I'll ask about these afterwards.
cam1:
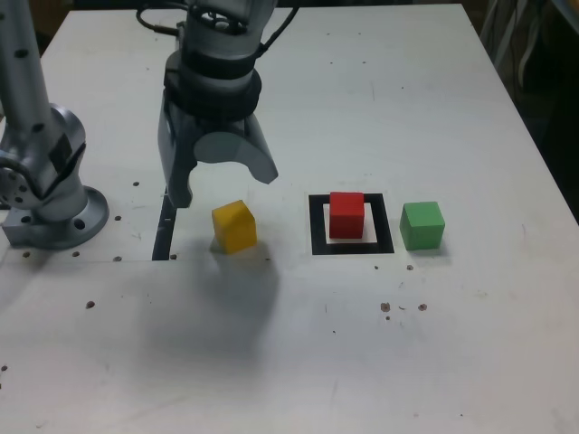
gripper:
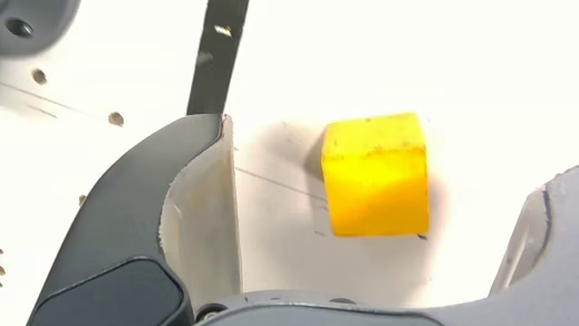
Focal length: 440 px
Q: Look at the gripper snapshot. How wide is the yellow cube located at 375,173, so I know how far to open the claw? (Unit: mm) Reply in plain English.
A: 40 mm or so.
